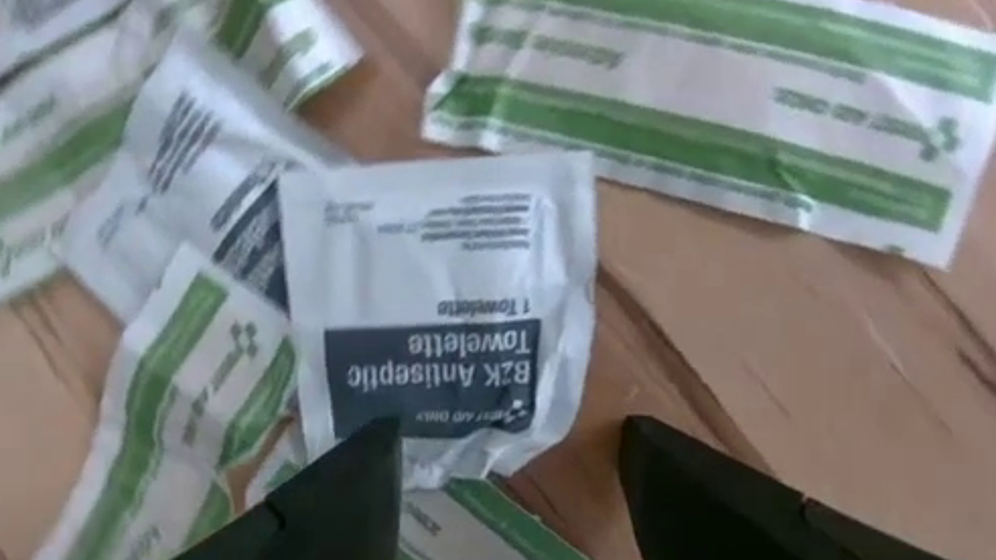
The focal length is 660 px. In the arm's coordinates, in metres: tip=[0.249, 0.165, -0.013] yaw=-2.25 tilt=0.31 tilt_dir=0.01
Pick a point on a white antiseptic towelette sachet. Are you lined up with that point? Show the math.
White antiseptic towelette sachet: pixel (439, 309)
Where the gripper would land: (524, 436)
Offset right in the image ≈ -0.013 m
Offset up in the image ≈ 0.022 m
Image right, in the arm's axes = (cos(yaw), sin(yaw)) = (cos(-2.25), sin(-2.25)) = (-0.628, -0.778)
Image up, in the arm's axes = (-sin(yaw), cos(yaw)) = (0.778, -0.628)
Move = offset right × image right + offset up × image up = -0.013 × (-0.628, -0.778) + 0.022 × (0.778, -0.628) = (0.025, -0.004) m
Goal = tip + move = (0.249, 0.165) + (0.025, -0.004) = (0.274, 0.161) m
Distance to move = √(0.025² + (-0.004)²) = 0.025 m
Lined up (within 0.02 m)? 0.025 ≥ 0.02, so no
